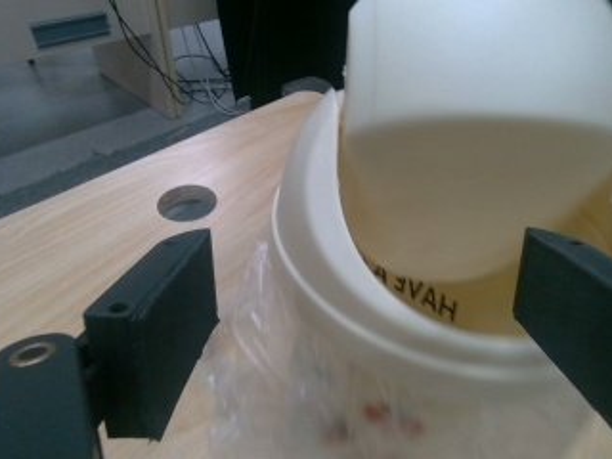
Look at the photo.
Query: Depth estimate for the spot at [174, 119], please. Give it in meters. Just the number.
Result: 1.672
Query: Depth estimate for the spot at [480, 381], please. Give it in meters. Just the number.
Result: 0.109
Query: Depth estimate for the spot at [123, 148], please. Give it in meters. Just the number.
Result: 1.505
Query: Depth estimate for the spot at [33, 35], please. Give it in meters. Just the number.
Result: 1.206
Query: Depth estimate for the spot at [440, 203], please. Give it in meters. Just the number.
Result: 0.130
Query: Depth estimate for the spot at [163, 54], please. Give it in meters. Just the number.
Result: 1.481
